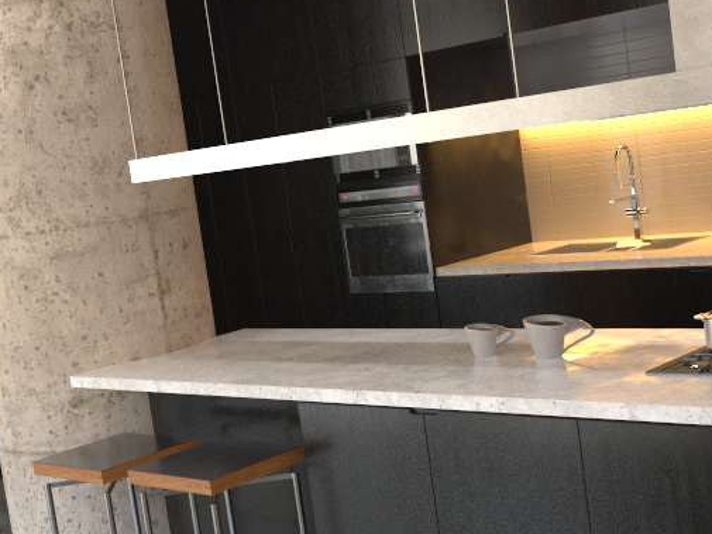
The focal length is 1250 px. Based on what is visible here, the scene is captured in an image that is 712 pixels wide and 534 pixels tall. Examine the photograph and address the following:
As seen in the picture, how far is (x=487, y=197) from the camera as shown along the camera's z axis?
7.69 metres

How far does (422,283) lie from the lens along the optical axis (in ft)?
24.1

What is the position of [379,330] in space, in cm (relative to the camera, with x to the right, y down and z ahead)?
(10, 26, 521)

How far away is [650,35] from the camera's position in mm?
7269

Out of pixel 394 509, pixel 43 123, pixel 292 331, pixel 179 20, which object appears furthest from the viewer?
pixel 179 20

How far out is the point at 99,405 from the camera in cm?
524

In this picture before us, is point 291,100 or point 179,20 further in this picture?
point 179,20

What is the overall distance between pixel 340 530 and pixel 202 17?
4883mm

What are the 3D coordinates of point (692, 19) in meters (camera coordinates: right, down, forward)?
(0.88, -0.65, 3.37)

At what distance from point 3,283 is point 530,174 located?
3798 millimetres

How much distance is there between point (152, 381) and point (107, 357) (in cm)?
59

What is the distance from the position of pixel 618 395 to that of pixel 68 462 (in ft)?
7.13

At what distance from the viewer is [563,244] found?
7645 mm

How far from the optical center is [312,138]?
14.0 ft

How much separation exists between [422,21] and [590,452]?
160 inches

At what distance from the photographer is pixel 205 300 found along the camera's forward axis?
5.64 meters

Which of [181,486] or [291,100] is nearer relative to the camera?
[181,486]

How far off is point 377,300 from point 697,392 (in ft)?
14.1

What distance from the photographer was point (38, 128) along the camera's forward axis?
202 inches

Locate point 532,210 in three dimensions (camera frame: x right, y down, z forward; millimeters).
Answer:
(1102, -353, 7987)

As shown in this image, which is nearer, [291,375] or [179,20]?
[291,375]

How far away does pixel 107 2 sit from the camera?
5204 millimetres

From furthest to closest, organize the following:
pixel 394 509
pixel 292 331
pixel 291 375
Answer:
1. pixel 292 331
2. pixel 291 375
3. pixel 394 509
